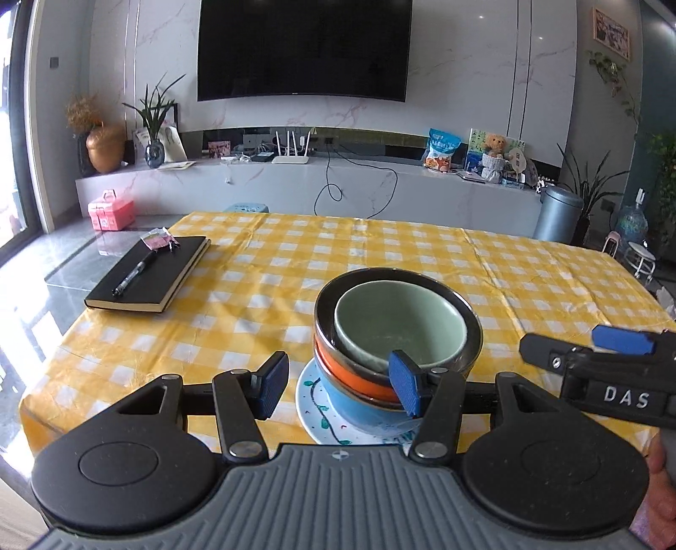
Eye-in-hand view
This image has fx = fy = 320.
What is the distance between the camera and the checked tablecloth at (423,250) in inches? A rough figure will do.
Answer:
Approx. 21 inches
how far apart pixel (139,120) and pixel (98,365)
Give it in inches. A rough figure will do.
Answer:
Approx. 78 inches
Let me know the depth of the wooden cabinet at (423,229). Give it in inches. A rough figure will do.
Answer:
Wooden cabinet not found
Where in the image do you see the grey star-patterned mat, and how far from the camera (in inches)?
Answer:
Not in the image
am i right that pixel (402,244) is further from camera than pixel (428,529)
(yes/no)
Answer:
Yes
What distance is the green bowl from the camera at in inches? A rough figure will do.
Answer:
Approx. 10 inches
how far away is pixel (579,273) from the orange bowl at (351,375)
Give it in inches. A rough figure will do.
Answer:
Approx. 24 inches
Find a painted plate and give the pixel.
Answer:
(313,402)
